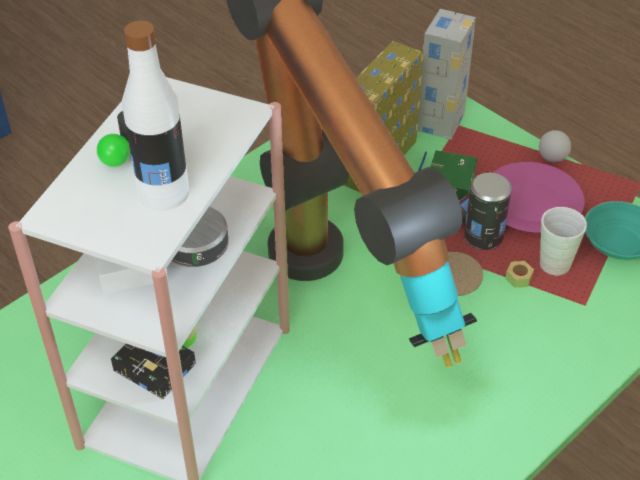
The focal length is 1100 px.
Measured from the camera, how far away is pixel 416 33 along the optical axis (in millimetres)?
3790

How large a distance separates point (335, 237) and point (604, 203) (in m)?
0.461

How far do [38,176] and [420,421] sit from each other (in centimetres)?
201.9

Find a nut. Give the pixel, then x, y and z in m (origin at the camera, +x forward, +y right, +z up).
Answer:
[521,269], at (1.796, 0.328, -0.048)

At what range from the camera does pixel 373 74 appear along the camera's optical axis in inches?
72.38

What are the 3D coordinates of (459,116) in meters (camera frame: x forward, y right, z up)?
(2.040, 0.258, 0.228)

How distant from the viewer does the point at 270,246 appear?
180.1cm

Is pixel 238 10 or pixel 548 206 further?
pixel 548 206

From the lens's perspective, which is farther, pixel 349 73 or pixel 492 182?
pixel 492 182

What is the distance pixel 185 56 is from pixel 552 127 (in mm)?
1235

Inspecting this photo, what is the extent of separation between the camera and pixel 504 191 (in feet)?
5.776

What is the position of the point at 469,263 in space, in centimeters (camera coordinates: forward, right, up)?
(181.3, 24.5, -3.9)

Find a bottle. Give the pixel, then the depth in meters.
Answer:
[153,124], 1.178 meters

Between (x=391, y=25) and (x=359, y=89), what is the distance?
2432mm

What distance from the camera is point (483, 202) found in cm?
175.8

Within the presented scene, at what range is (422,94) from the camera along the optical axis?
6.510 ft

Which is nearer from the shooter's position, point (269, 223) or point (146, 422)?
point (146, 422)

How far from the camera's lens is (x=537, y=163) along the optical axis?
196.2 cm

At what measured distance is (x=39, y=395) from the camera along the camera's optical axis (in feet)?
5.387
